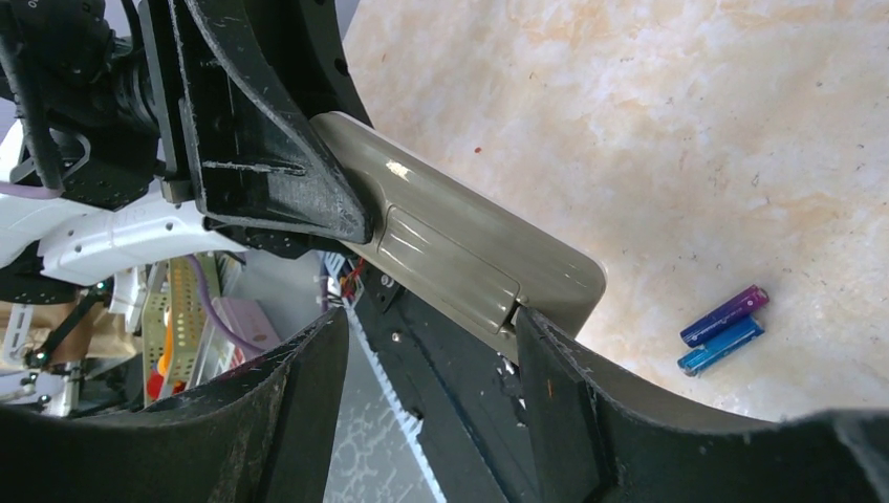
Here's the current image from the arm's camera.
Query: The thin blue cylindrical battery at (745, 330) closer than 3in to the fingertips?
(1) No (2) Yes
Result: 1
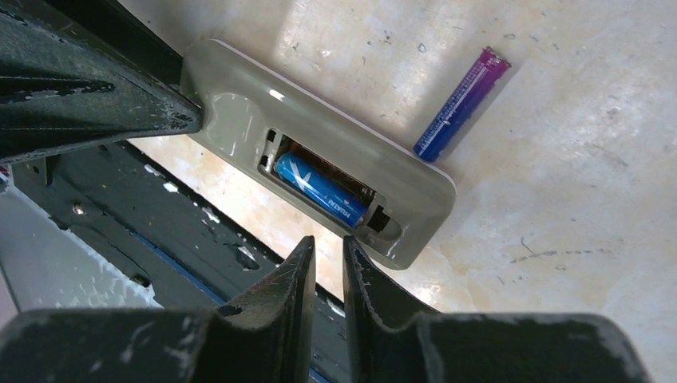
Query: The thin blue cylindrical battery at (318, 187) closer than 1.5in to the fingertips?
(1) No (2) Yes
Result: 2
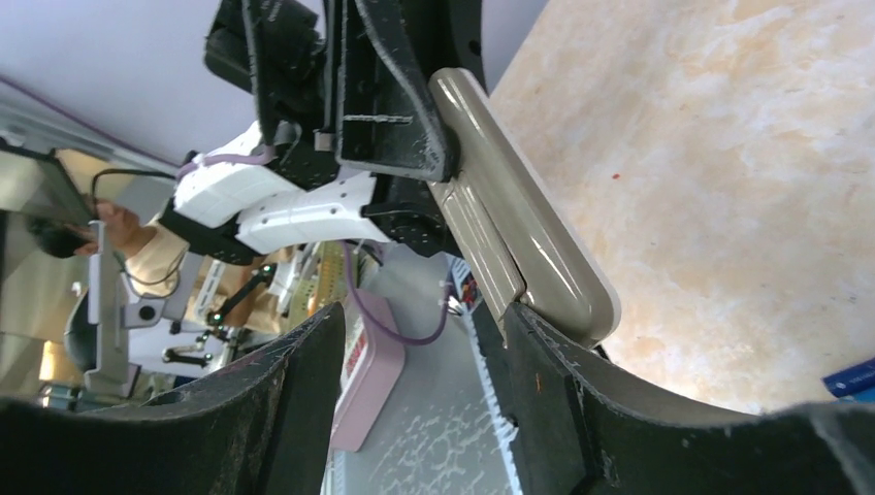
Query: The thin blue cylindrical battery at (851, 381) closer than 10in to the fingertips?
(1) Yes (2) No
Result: 1
